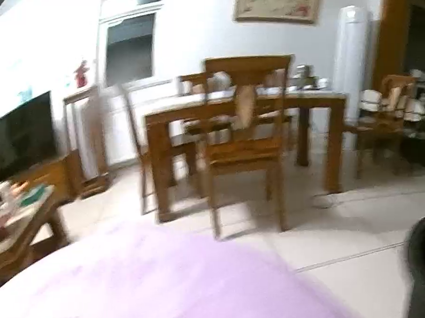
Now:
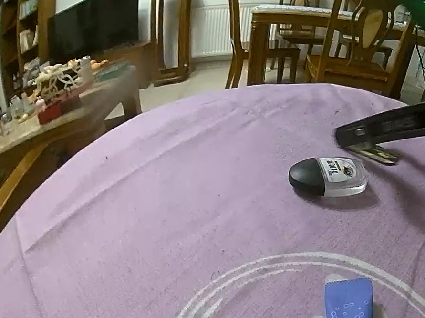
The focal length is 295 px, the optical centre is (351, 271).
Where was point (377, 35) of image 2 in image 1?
[253, 111]
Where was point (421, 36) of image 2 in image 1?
[312, 97]
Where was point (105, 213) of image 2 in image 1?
out of view
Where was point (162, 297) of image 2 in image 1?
out of view
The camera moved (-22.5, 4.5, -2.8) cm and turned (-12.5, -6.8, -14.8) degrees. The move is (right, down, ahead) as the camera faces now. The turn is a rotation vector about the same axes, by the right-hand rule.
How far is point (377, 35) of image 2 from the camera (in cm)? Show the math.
Same point in image 1: (253, 111)
Lens distortion: too large to triangulate
Depth by eye ≈ 111.8 cm
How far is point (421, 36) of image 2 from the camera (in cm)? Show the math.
Same point in image 1: (312, 97)
Lens distortion: too large to triangulate
Depth by eye ≈ 142.3 cm
